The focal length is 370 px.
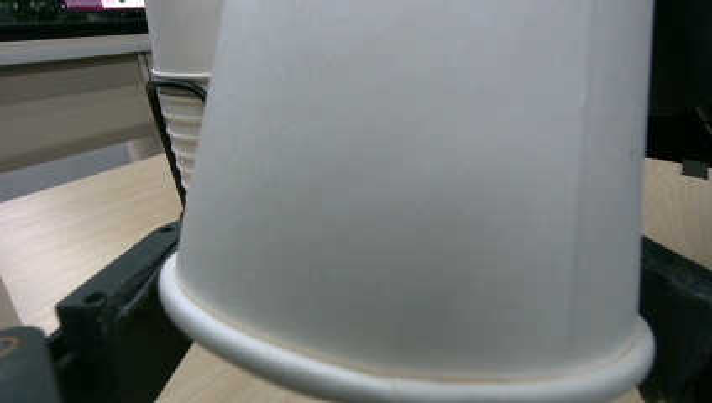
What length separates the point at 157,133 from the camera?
4.846 ft

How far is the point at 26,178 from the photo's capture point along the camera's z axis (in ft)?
4.14

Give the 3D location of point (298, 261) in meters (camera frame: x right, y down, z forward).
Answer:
(-0.008, 0.008, 0.051)

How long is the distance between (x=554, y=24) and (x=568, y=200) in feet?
0.08

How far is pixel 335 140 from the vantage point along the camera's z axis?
0.162 feet

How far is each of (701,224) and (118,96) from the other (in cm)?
160.7

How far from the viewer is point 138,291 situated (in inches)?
2.52

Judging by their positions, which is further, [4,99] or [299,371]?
[4,99]

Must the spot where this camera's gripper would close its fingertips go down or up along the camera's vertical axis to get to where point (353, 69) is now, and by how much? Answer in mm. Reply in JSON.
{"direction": "up", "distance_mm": 25}

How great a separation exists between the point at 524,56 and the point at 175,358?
0.270 feet

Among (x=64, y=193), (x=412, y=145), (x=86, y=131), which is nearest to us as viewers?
(x=412, y=145)

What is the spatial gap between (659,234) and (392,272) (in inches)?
13.14

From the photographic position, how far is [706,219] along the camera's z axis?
0.987ft

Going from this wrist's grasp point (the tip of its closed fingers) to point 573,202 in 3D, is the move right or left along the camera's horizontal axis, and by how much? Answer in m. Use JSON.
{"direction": "right", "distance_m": 0.019}

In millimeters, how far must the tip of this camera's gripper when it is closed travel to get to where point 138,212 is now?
322

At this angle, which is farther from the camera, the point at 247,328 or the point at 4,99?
the point at 4,99

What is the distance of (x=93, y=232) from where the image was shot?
32.0cm

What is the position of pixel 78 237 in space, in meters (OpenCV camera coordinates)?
(-0.242, 0.031, 0.314)

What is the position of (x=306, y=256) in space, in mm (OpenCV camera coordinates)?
(-7, 8, 51)

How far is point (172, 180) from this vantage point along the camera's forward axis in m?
0.41

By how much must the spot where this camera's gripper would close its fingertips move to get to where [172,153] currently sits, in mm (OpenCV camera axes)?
(-153, -45, 168)

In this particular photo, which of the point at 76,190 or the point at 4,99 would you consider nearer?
the point at 76,190

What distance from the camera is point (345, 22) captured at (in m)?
0.05

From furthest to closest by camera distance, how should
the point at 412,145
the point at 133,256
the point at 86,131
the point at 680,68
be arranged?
the point at 86,131 > the point at 680,68 > the point at 133,256 > the point at 412,145

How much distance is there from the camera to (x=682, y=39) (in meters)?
0.12

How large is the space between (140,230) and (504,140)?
1.139 feet
